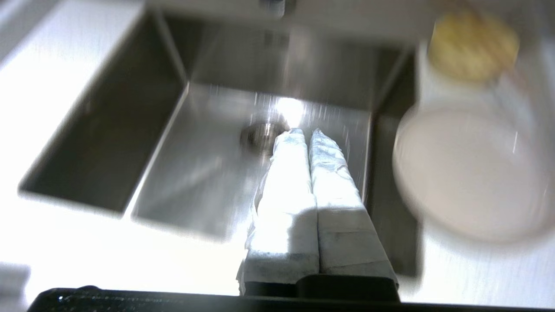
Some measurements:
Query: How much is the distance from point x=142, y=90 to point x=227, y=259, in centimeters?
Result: 40.7 cm.
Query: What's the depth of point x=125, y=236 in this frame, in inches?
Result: 12.6 in.
